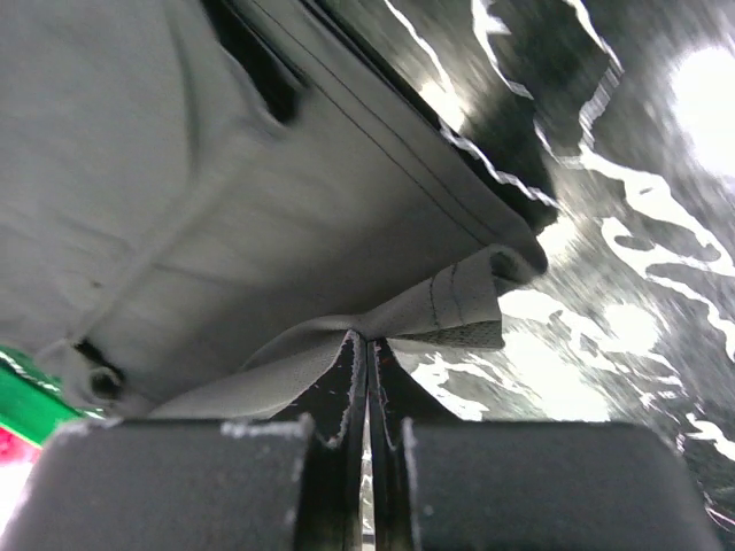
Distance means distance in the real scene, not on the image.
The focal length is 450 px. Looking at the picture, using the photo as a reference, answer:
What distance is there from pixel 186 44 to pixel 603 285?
16.7 centimetres

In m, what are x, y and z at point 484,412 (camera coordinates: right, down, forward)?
(0.061, 0.072, 0.244)

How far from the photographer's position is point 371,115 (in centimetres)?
14.5

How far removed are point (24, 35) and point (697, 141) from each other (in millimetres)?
240

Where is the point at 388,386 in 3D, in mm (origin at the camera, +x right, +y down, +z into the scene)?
(4, 23, 97)

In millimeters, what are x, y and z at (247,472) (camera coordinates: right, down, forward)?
(-10, 15, 36)

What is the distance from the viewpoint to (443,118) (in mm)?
137

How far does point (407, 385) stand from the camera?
3.81 inches

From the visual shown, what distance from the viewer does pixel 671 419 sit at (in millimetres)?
192

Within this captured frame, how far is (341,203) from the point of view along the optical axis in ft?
0.579

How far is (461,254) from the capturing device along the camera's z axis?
0.560 ft

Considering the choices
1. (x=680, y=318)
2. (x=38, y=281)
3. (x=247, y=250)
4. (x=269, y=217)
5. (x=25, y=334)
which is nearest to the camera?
(x=680, y=318)

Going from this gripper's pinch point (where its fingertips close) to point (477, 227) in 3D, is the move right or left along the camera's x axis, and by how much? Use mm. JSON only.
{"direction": "right", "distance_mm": 39}

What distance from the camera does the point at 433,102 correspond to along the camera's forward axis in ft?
0.441

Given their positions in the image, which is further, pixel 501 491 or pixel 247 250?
pixel 247 250

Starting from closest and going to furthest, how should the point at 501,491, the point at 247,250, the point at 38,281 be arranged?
the point at 501,491, the point at 247,250, the point at 38,281

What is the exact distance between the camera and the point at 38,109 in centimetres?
20.7

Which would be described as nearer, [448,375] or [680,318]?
[680,318]

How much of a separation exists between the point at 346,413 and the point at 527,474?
5.3 cm

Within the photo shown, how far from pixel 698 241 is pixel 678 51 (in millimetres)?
57

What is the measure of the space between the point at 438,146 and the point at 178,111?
0.105m

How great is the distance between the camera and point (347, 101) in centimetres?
14.5

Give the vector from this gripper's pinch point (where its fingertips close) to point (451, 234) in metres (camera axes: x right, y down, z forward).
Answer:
(0.031, -0.036, 0.018)

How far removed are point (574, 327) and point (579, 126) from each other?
0.084m

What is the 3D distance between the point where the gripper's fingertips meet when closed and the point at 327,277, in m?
0.069

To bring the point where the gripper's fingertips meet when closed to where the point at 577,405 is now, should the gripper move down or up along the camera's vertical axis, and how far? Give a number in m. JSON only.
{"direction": "down", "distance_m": 0.039}

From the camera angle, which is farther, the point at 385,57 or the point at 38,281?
the point at 38,281
